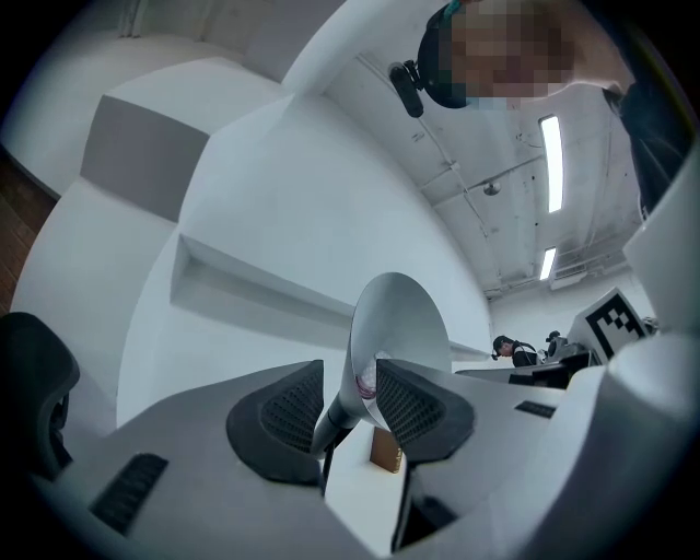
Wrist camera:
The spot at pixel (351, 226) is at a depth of 0.68 meters.
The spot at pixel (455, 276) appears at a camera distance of 1.67 meters.
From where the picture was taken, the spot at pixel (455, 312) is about 1.36 meters away.
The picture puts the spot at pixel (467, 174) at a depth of 1.46 meters.
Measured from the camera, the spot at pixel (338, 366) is 0.64 meters away.
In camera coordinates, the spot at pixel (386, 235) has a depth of 0.86 meters.
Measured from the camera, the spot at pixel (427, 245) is 1.26 meters away.
